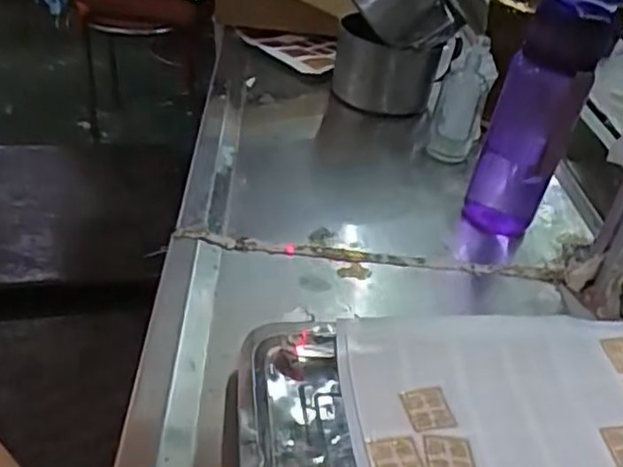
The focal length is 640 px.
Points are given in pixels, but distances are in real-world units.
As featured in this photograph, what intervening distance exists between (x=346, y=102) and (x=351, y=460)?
0.461 m

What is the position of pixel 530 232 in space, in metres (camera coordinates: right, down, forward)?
(0.214, -0.001, 0.626)

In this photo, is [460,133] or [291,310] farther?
[460,133]

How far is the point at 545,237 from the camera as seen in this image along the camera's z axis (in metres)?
0.624

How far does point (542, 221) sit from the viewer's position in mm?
636

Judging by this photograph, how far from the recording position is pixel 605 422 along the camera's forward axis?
0.443 m

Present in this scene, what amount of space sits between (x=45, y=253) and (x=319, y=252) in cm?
102.2

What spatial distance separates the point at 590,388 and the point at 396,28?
47.2 cm

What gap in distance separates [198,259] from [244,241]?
0.142 ft

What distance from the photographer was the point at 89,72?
86.21 inches

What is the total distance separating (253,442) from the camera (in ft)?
1.253

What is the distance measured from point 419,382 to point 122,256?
53.18 inches

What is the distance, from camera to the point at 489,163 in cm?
60.4

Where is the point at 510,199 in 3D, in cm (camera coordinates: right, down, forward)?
(18.9, -3.2, 61.1)

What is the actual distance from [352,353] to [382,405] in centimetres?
4.1

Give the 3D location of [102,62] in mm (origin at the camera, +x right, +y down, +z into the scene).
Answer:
(-668, -547, 2048)

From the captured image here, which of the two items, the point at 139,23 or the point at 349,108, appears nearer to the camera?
the point at 349,108

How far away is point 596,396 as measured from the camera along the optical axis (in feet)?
1.509

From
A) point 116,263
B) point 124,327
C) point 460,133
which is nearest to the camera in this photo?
point 460,133

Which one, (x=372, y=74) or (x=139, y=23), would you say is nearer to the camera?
(x=372, y=74)

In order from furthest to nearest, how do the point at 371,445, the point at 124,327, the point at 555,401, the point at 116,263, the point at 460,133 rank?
the point at 116,263 > the point at 124,327 > the point at 460,133 > the point at 555,401 > the point at 371,445

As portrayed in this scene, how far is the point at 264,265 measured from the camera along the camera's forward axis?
0.525 m

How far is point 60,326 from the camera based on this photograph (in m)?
1.164
